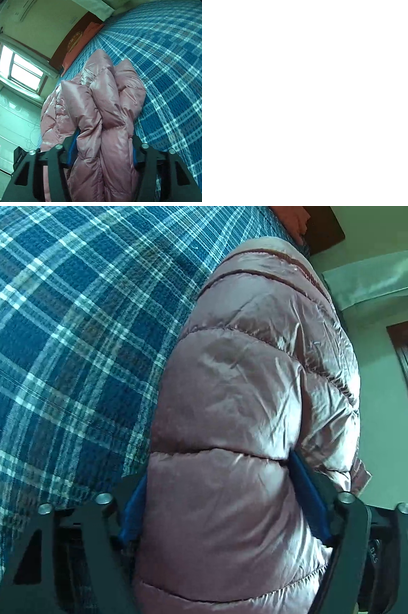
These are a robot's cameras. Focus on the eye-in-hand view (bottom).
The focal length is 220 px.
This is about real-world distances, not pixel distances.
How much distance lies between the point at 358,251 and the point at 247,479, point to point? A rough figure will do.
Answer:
184 cm.
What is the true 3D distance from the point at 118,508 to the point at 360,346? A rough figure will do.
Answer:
106 cm.
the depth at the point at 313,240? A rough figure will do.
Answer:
115 cm.
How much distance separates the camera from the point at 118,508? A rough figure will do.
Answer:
8 cm.
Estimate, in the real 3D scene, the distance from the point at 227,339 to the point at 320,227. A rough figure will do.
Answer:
184 cm.
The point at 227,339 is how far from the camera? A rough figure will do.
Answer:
11 cm.
